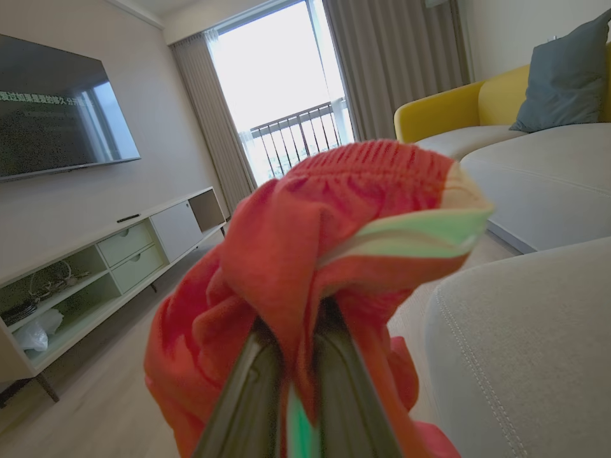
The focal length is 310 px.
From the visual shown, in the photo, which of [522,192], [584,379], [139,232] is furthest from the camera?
[139,232]

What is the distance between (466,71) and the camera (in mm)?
3082

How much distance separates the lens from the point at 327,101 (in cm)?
339.7

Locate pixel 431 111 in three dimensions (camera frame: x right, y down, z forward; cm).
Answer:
(100.9, -93.7, 252.2)

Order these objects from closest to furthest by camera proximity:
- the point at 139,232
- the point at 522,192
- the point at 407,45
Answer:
1. the point at 522,192
2. the point at 139,232
3. the point at 407,45

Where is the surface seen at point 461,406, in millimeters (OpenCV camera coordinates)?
(179, 203, 360)

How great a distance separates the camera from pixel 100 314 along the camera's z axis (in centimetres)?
136.5

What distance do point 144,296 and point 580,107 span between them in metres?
2.405

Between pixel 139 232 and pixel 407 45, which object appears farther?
pixel 407 45

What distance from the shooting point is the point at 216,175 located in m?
3.525

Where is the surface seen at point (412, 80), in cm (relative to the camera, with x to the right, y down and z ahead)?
(106.8, -148.8, 315.1)

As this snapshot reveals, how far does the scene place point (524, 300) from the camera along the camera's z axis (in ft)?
1.251

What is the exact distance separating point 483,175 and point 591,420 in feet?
3.819

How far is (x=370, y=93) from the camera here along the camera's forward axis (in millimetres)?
3196

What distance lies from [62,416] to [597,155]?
1839 millimetres

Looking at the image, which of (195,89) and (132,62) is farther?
(195,89)

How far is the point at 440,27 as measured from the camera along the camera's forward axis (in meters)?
2.979

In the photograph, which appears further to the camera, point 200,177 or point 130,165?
point 200,177

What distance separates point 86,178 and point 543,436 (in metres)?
2.226

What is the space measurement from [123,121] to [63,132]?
563mm

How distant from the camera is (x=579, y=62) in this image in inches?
48.32

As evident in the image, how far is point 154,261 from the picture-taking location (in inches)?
69.92

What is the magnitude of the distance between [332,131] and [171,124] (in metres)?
1.675
